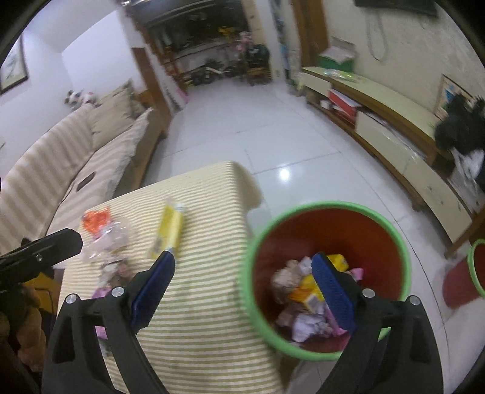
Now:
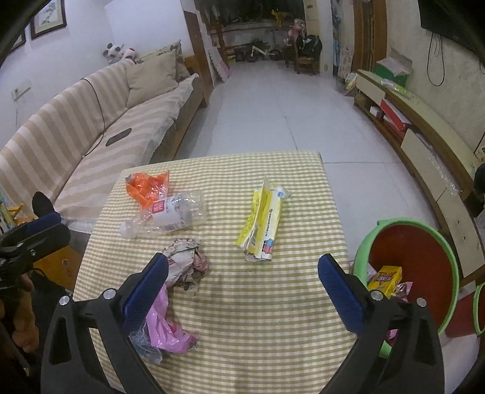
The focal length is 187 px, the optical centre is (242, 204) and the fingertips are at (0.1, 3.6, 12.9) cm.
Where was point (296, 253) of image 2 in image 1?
[196, 256]
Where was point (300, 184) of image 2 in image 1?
[209, 195]
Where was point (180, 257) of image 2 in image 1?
[109, 268]
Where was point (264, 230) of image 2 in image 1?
[167, 240]
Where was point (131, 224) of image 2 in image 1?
[87, 252]
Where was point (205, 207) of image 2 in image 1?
[133, 230]
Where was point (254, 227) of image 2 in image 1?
[156, 239]
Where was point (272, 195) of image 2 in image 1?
[174, 210]
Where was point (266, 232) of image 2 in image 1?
[169, 242]
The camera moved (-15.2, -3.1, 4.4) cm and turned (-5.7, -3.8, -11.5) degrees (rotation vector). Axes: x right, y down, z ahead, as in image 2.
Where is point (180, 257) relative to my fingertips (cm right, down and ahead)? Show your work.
Same point in image 1: (109, 268)
Lens distortion: too large to triangulate
Depth by eye ≈ 22.9 cm
Right of the camera ≈ -8.2 cm
Down from the camera ≈ 7.1 cm
From the fingertips = (right, down, depth) - fingertips = (-8.2, 7.1, 22.9) - (0.1, 3.6, 12.9) = (-8.3, 3.5, 10.0) cm
If I closed now, would that point be between the fingertips? no
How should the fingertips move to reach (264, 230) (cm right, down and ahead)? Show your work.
Same point in image 1: (167, 240)
Lens distortion: too large to triangulate
Depth by eye ≈ 27.4 cm
Right of the camera ≈ 3.3 cm
Down from the camera ≈ 4.0 cm
From the fingertips = (right, down, depth) - fingertips = (3.3, 4.0, 27.4) - (0.1, 3.6, 12.9) = (3.2, 0.4, 14.5) cm
If I closed now, would that point be between the fingertips? no
